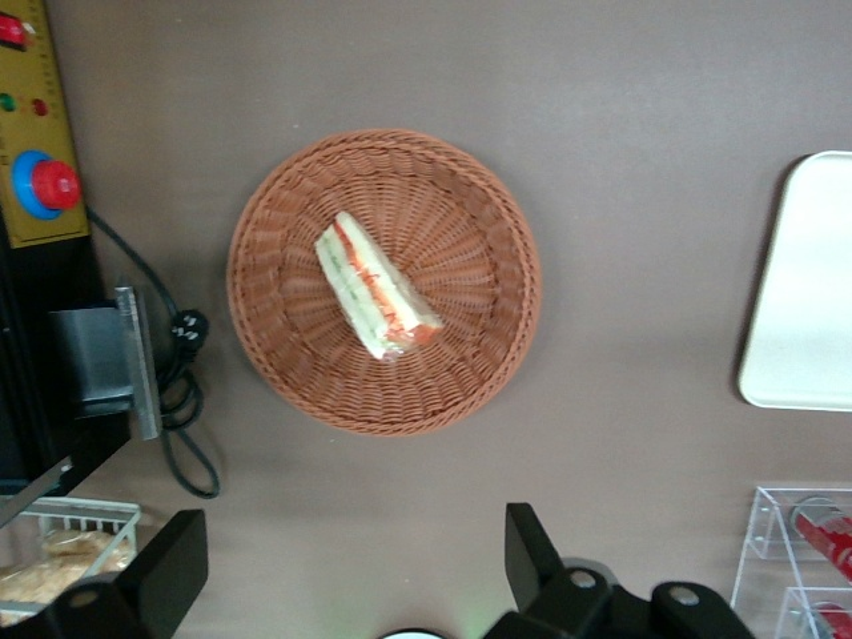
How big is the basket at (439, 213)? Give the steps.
Actual size ≈ 28.9 cm
Edge pixels: (228, 282), (539, 282)
Size in pixels = 539 − 228 = 311 px
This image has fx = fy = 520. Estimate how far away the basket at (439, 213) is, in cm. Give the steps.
Depth = focal length × actual size / size in pixels = 520 × 28.9 / 311 = 48.3 cm
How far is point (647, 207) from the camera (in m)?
0.510
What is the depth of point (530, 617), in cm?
9.2
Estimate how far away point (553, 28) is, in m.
0.466
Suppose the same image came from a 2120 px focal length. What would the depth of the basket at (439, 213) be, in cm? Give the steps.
Depth = focal length × actual size / size in pixels = 2120 × 28.9 / 311 = 197.0 cm
